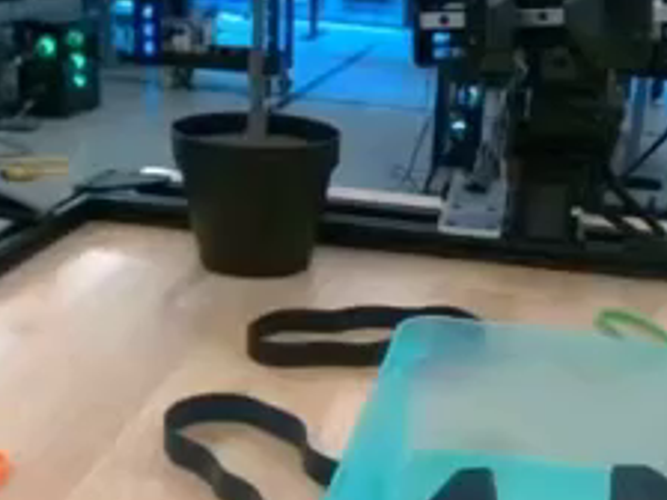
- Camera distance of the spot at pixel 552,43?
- around 576 millimeters
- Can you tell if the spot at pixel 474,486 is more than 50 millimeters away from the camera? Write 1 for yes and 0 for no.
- 1
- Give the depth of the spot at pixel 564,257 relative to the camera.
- around 734 millimeters
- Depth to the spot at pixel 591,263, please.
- around 731 millimeters
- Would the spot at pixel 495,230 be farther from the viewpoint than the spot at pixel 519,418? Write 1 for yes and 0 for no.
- 1
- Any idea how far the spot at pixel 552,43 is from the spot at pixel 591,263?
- around 216 millimeters
